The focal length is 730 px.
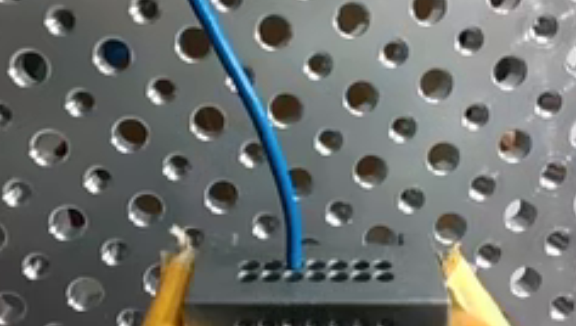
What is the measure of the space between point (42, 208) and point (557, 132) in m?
0.138

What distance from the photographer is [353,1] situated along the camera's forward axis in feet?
0.608

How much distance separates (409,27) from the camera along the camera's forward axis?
18.8 centimetres

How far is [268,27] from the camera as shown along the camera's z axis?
0.618 feet

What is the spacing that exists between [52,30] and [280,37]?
0.056m

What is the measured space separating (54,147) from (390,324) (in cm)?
10.8

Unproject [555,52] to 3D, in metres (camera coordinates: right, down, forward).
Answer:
(0.071, -0.029, 0.193)

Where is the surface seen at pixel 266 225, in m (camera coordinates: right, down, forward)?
(-0.006, 0.017, 0.199)

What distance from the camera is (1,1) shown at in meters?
0.178

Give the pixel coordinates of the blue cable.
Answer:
(229, 71)

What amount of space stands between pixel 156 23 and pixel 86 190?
0.047 metres

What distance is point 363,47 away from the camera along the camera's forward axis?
18.8cm

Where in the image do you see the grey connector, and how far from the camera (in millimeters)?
[322, 293], 120 millimeters

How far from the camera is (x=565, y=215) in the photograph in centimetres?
20.5

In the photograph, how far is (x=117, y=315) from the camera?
19.8cm

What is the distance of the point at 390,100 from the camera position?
0.192 metres
